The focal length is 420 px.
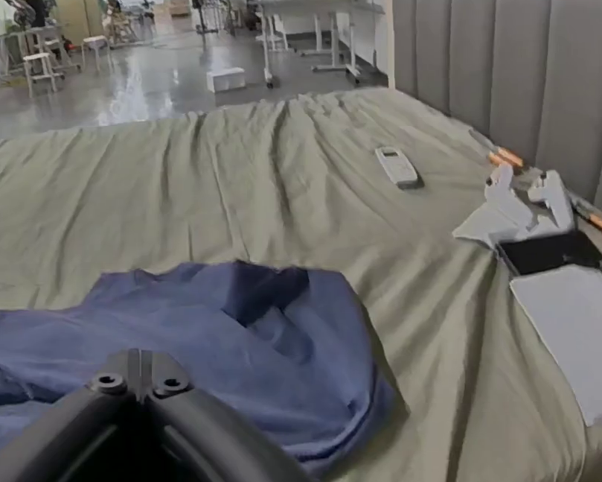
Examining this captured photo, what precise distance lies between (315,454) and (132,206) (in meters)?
0.516

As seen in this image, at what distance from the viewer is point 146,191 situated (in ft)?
2.352

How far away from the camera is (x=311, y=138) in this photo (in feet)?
3.055

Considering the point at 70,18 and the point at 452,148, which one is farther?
the point at 70,18

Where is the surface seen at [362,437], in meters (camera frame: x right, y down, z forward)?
(0.060, 0.157, 0.330)

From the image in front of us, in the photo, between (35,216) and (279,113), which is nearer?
(35,216)

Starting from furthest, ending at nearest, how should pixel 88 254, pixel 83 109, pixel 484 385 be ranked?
pixel 83 109 > pixel 88 254 > pixel 484 385

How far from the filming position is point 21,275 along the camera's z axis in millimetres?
490

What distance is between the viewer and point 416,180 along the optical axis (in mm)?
722

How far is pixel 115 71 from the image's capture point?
14.532 ft

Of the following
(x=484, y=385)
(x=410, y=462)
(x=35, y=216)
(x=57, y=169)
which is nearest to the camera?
(x=410, y=462)

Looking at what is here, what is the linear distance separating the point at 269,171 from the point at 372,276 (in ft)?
1.091

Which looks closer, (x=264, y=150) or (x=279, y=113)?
(x=264, y=150)

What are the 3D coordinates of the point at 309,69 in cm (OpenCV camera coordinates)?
(15.5, -162.4, 392.7)

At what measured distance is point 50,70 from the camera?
13.208 feet

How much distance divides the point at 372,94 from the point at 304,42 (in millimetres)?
4532

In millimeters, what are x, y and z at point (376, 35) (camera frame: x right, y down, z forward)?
(750, -1697, 3407)

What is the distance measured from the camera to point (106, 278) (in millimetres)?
494

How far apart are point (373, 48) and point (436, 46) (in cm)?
281.9

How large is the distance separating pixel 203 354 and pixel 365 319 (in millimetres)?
180

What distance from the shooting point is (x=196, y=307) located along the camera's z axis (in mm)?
434

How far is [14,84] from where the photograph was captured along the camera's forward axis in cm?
440.1

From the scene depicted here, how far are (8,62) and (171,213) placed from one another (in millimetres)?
6409
